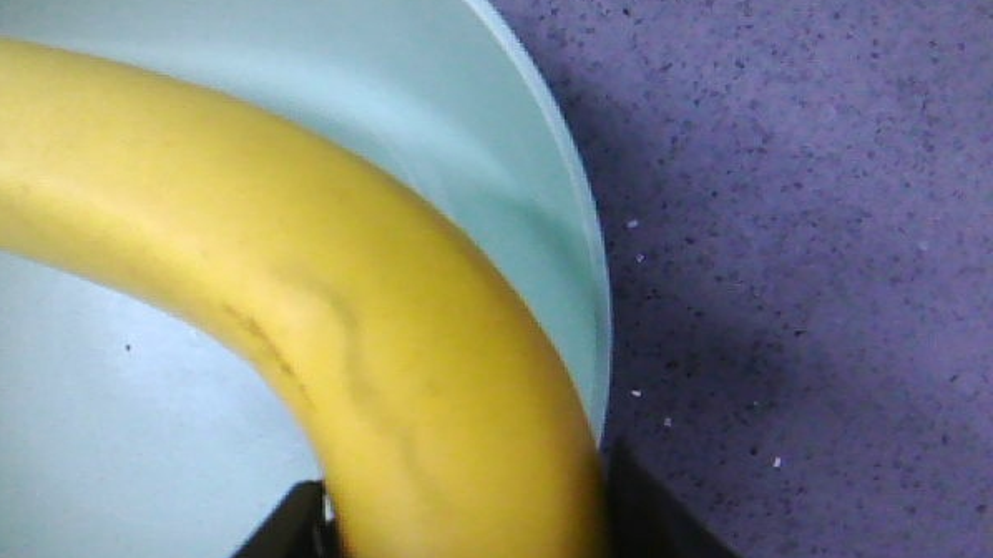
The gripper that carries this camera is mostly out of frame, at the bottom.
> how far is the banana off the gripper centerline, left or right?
Probably 40 mm left.
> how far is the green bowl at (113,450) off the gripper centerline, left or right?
Probably 103 mm left.
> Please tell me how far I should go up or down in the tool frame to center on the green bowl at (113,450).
Move 50 mm down.
